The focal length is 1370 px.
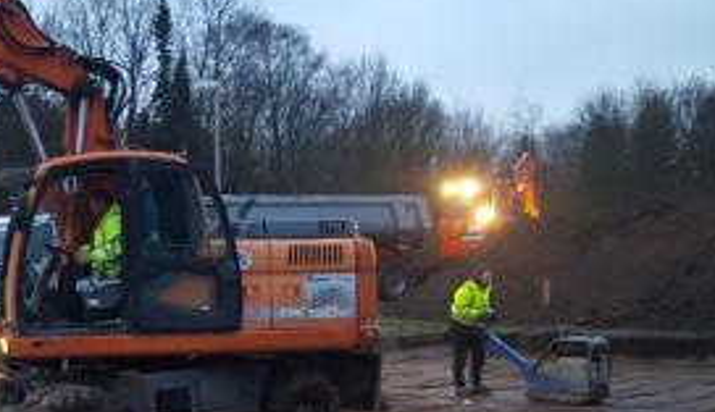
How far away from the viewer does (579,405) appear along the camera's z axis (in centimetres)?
1700

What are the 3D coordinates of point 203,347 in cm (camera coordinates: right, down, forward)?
(-121, 112, 1073)

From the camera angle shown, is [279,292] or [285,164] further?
[285,164]

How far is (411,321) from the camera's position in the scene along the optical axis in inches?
1222

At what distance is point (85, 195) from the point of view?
35.3ft

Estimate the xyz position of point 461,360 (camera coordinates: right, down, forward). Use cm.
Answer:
(134, 204, 1822)

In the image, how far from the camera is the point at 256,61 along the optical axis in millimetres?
58286

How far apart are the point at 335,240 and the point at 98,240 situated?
2.28 m

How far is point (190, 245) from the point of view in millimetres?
10621

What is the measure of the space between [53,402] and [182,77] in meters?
39.7

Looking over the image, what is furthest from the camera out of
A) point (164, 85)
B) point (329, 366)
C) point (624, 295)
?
point (164, 85)

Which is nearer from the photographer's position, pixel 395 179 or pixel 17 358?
pixel 17 358

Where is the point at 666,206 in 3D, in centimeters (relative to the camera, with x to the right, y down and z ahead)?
(691, 2, 3227)

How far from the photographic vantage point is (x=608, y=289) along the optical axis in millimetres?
29491

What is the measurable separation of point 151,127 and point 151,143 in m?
2.74

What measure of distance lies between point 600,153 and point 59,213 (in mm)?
29468

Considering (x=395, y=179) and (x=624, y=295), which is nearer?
(x=624, y=295)

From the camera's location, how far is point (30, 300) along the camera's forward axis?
1018cm

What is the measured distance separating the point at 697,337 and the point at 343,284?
14944 millimetres

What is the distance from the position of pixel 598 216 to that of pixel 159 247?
2376 centimetres

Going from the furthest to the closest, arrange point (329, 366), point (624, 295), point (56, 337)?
point (624, 295) > point (329, 366) > point (56, 337)

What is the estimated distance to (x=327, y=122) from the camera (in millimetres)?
58504

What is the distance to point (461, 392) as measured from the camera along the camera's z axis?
1788 cm
